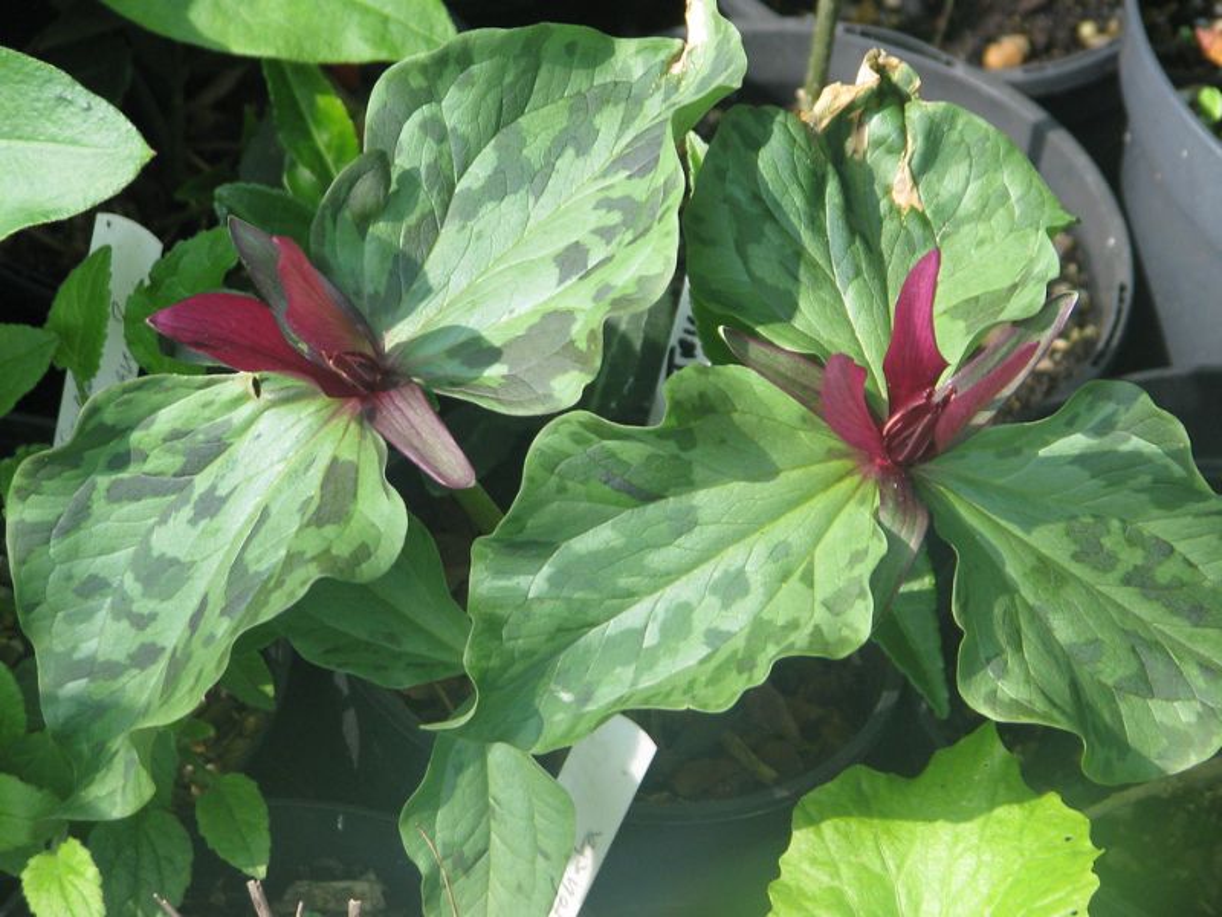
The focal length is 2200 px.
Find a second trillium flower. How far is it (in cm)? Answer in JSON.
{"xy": [313, 347], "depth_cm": 53.0}
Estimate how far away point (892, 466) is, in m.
0.53
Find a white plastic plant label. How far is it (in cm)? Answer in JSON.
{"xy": [122, 281], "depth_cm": 65.4}
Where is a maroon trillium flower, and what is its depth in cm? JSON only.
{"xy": [908, 393], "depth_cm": 53.0}
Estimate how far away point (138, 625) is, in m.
0.53
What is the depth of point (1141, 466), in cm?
53.2
